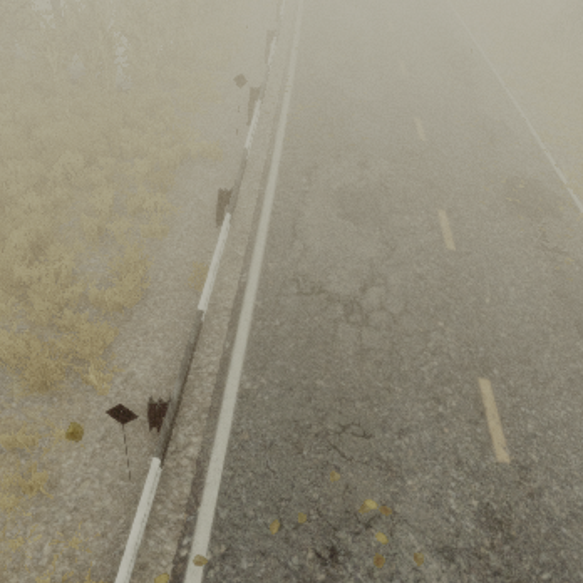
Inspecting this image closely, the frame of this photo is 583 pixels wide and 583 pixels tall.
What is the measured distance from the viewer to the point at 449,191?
1269 centimetres

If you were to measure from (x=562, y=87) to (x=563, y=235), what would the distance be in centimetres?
1200

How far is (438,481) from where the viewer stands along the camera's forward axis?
631cm

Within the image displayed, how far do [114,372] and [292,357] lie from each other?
2.53 m

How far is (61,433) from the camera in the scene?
20.7 ft

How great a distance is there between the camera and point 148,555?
17.4 ft

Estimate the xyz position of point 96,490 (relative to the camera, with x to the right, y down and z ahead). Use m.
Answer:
(-2.27, 2.31, 5.86)

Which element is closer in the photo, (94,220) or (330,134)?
(94,220)

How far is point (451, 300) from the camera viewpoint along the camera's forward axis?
30.7 feet

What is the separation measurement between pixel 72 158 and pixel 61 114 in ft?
10.1

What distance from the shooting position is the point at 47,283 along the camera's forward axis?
8.43 m

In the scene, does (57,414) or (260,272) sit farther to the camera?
(260,272)

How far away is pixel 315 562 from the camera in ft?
17.4

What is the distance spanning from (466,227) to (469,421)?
5.41 meters

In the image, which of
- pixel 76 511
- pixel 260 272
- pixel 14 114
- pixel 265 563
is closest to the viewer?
pixel 265 563

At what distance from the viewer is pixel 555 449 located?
7002mm

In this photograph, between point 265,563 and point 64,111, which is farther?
point 64,111

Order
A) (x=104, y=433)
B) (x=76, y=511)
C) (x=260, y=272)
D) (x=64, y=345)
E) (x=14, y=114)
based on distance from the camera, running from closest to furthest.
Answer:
(x=76, y=511) < (x=104, y=433) < (x=64, y=345) < (x=260, y=272) < (x=14, y=114)

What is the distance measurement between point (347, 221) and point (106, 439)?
6558 millimetres

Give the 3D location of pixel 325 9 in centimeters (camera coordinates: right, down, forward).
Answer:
(136, -1124, 2455)

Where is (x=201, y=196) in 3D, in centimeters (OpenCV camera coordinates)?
(-186, -183, 1152)

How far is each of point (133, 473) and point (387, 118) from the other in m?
12.6

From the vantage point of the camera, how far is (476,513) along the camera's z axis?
6018mm
